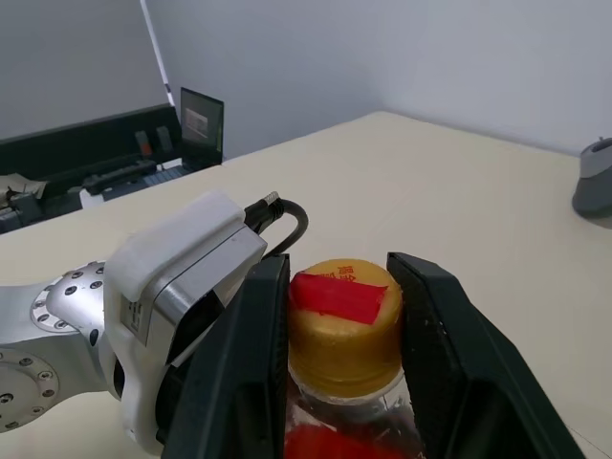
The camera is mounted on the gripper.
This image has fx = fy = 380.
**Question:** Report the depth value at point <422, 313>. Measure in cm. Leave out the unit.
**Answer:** 7.5

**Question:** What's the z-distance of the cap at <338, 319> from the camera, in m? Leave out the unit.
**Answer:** 0.080

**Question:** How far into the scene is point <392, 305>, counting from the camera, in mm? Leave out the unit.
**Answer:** 82

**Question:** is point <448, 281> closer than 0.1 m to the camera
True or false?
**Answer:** True.

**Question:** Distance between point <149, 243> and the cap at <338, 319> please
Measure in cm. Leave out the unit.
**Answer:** 6.0

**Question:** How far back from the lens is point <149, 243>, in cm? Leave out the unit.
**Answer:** 10.7

